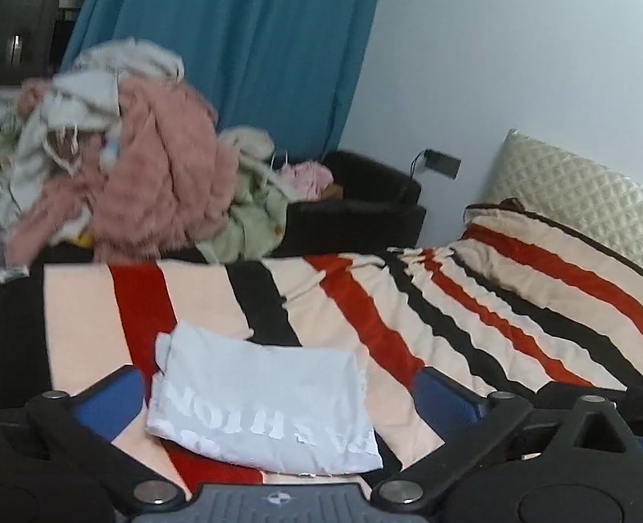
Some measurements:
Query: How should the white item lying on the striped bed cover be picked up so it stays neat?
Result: Grip it gently through all its layers and lift it slowly, keeping it level so it doesn't come undone.
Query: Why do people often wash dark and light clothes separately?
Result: To stop dye from transferring
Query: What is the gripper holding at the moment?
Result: The gripper doesn't appear to be holding anything.
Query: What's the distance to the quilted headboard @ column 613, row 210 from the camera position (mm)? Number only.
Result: 1110
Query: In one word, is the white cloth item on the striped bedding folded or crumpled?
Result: Folded
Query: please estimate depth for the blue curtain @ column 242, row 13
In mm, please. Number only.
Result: 1571
